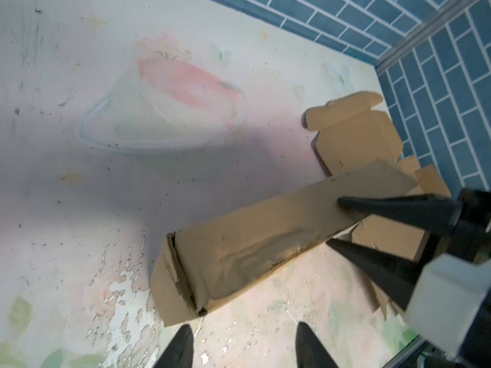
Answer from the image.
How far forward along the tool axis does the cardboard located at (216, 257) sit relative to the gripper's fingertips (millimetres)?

42 millimetres

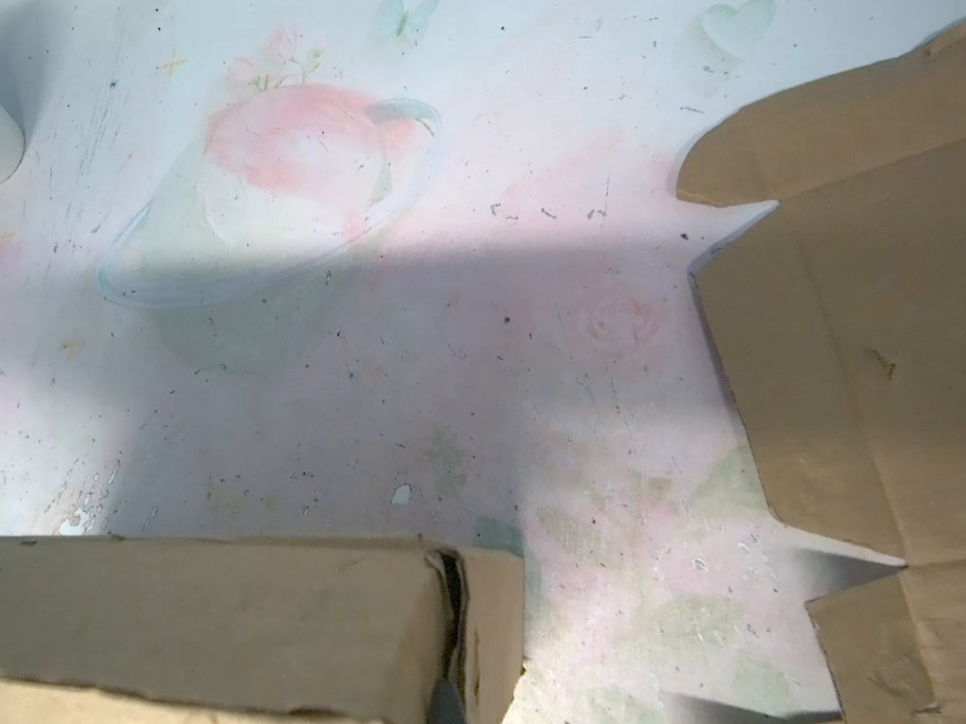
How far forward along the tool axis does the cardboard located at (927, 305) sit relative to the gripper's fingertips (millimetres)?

155 millimetres

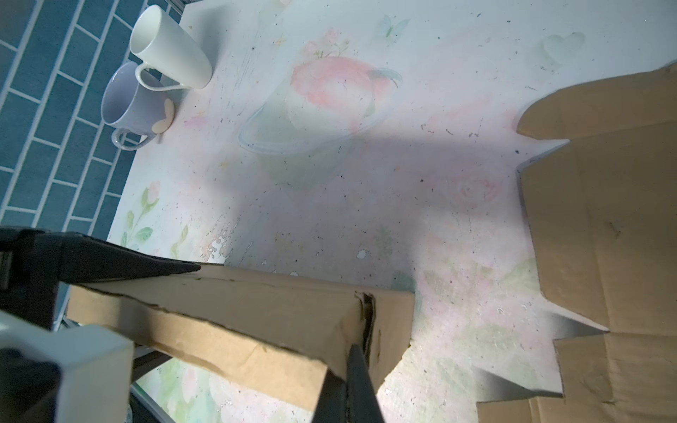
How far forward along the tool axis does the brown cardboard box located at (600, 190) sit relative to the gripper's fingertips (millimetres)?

138 millimetres

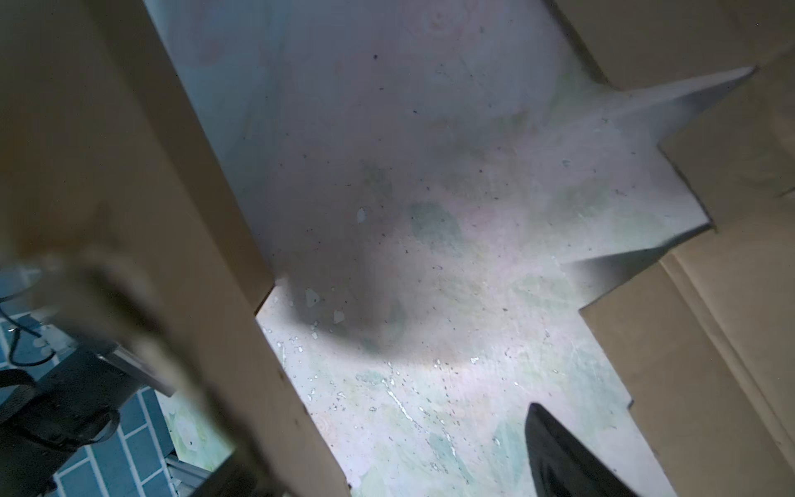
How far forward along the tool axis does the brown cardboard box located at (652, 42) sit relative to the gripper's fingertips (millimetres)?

97 millimetres

